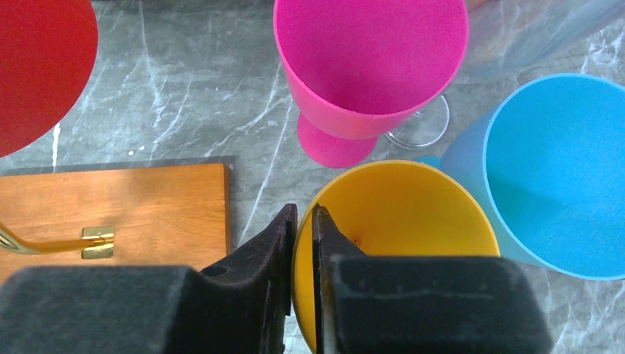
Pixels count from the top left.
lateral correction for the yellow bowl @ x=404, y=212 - Right.
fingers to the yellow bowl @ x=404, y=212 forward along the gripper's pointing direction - 0.6 cm.
